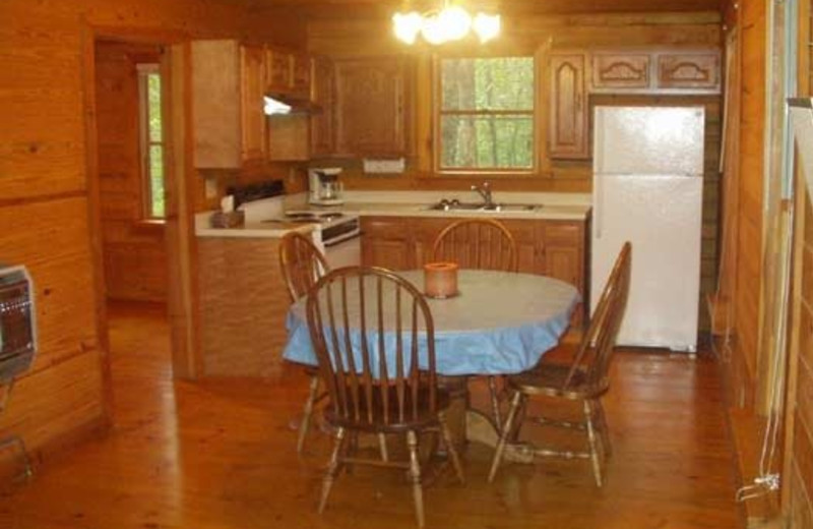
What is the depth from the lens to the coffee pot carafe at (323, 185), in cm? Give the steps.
Opposite edges: (326, 167), (326, 204)
True size across the line of sight ≈ 25.6 cm
Size in pixels = 204 - 167 = 37 px
Focal length ≈ 990 px
Distance from the camera = focal length × true size / size in pixels = 990 × 25.6 / 37 = 685.0 cm
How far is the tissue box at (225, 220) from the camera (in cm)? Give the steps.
Opposite edges: (210, 220), (244, 219)
True size across the line of sight ≈ 19.3 cm
Size in pixels = √((244 - 210)² + (220 - 219)²) = 34 px
Distance from the camera = focal length × true size / size in pixels = 990 × 19.3 / 34 = 562.0 cm
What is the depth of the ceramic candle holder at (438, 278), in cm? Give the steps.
Opposite edges: (440, 262), (440, 299)
True size across the line of sight ≈ 14.3 cm
Size in pixels = 299 - 262 = 37 px
Distance from the camera = focal length × true size / size in pixels = 990 × 14.3 / 37 = 382.6 cm
